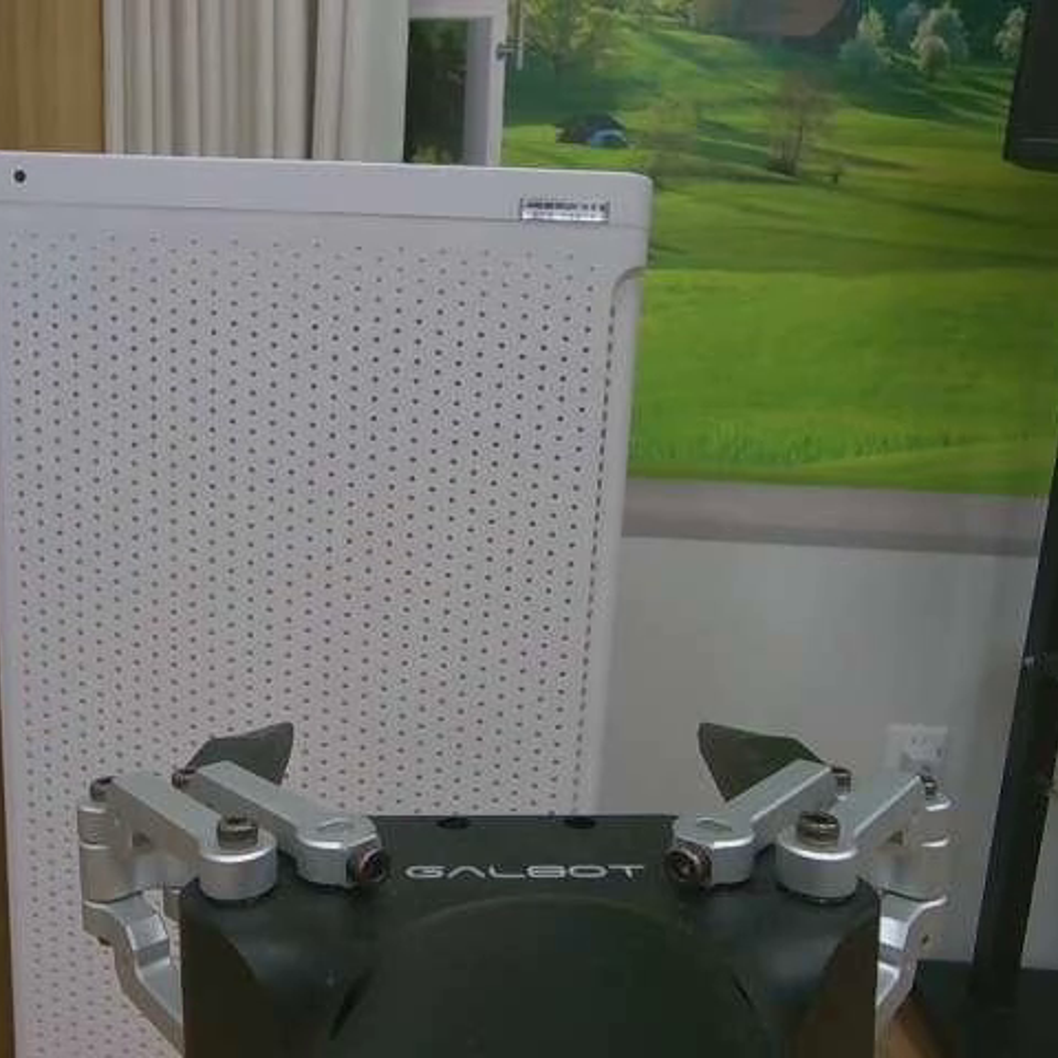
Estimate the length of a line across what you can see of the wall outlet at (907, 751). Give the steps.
Actual size ≈ 8.6 cm
Endpoints: (887, 751), (946, 751)
Apparent size = 946 - 887 = 59 px
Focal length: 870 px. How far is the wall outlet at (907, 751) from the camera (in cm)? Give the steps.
Distance = focal length × actual size / apparent size = 870 × 8.6 / 59 = 126.8 cm
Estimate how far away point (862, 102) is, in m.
1.13
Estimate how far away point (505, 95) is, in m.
1.16
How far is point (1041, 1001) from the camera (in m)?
1.20
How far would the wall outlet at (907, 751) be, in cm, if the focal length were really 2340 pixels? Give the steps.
Distance = focal length × actual size / apparent size = 2340 × 8.6 / 59 = 341.1 cm
